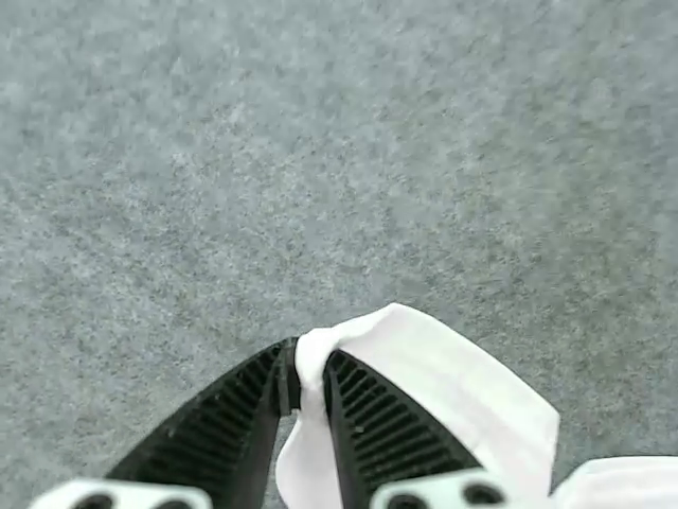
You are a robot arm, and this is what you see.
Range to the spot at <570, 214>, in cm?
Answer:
21.2 cm.
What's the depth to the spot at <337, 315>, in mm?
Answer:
206 mm.
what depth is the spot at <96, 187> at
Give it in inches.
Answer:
7.7 in.
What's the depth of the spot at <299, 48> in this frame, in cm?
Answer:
19.7 cm.
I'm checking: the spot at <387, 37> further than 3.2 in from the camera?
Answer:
Yes.
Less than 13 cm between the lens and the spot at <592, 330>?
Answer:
No.
